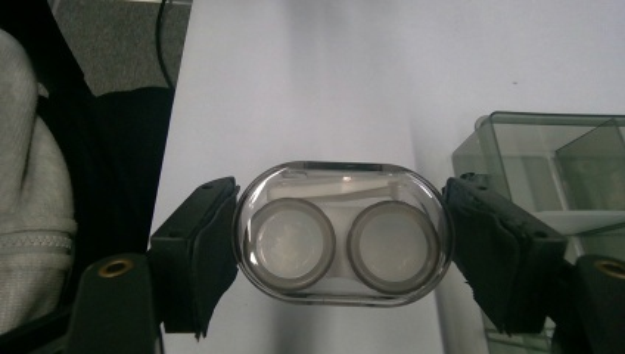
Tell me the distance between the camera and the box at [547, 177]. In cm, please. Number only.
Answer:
18.4
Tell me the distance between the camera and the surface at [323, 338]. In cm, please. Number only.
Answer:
14.8
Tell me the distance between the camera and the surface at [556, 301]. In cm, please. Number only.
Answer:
6.4
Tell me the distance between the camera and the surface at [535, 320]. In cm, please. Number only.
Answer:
6.6
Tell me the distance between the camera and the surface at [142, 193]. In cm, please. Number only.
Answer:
26.0
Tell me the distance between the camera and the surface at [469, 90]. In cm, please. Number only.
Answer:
20.5
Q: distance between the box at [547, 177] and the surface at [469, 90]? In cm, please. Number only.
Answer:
6.9
